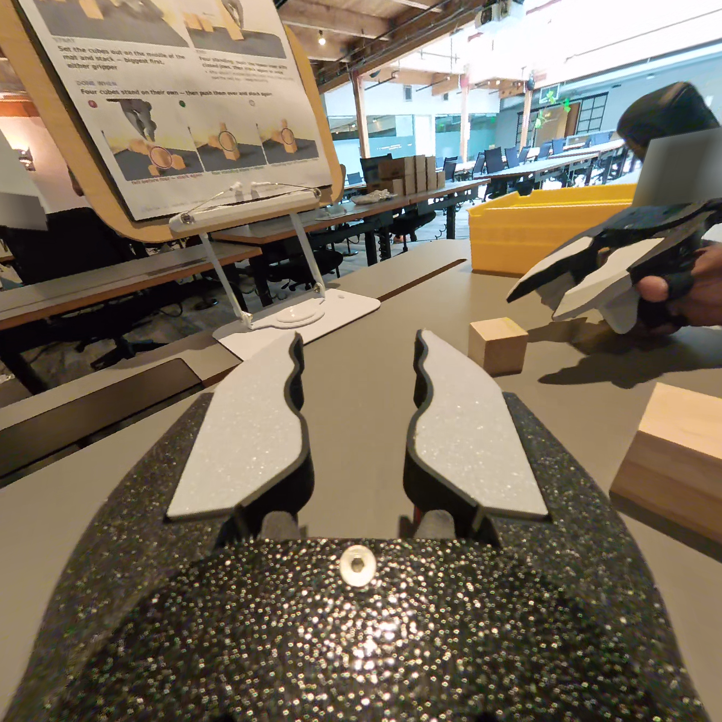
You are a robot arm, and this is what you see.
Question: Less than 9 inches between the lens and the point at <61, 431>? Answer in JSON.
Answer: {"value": false}

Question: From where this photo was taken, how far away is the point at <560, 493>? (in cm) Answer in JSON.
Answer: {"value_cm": 6.6}

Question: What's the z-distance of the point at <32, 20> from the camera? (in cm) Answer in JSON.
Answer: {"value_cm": 27.7}

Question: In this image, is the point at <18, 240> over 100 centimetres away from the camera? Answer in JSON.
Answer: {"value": true}

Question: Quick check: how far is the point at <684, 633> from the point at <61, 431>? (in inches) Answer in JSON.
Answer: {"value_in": 18.5}

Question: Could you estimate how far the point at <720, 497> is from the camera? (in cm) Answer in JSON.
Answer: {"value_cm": 14.1}

